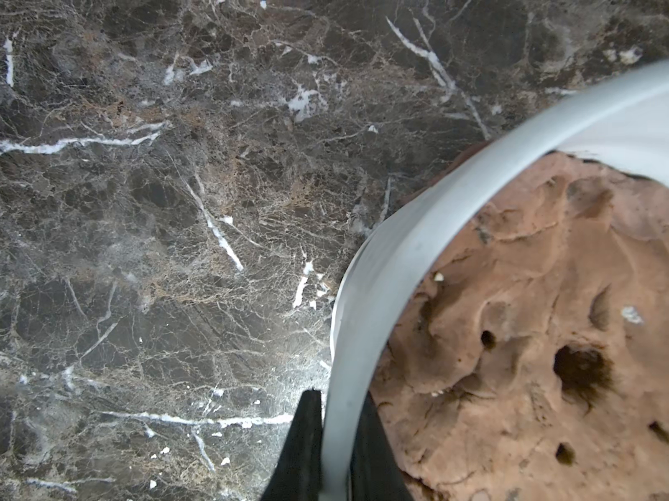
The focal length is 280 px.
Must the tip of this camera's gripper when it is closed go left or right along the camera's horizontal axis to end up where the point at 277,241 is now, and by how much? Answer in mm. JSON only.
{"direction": "left", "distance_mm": 50}

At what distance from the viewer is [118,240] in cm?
24.9

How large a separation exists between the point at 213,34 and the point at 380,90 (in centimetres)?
14.9

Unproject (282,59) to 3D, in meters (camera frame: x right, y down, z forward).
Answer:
(-0.044, -0.151, 0.233)

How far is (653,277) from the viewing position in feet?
0.306

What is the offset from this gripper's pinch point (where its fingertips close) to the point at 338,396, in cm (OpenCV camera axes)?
(0.0, -1.6, -3.1)

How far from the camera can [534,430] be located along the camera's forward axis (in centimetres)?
9.9

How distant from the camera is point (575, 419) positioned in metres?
0.097

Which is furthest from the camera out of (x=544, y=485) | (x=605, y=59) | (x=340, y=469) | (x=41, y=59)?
(x=41, y=59)

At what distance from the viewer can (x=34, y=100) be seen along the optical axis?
0.811 ft

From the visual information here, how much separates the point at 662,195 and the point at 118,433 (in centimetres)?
38.4

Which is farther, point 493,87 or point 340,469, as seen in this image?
point 493,87

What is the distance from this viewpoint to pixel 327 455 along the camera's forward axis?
0.225ft

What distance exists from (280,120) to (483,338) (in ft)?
0.699

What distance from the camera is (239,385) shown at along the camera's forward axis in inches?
9.77

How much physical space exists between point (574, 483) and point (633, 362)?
4.3cm

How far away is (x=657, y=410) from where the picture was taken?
0.309 feet

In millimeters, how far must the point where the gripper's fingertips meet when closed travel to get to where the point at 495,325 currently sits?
61

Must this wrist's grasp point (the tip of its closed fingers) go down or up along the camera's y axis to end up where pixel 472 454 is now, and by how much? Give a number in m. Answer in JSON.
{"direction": "down", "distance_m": 0.020}

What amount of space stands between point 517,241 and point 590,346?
4.2cm

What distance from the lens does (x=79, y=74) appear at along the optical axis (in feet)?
0.800

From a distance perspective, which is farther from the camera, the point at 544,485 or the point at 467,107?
the point at 467,107

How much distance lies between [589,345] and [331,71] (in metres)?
0.235

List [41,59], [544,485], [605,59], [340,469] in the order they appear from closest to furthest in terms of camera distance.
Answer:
[340,469]
[544,485]
[605,59]
[41,59]

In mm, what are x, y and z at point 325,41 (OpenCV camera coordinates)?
(-7, -164, 230)

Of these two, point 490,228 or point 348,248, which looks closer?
point 490,228

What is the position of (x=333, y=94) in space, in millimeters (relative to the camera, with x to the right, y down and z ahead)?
(0, -122, 232)
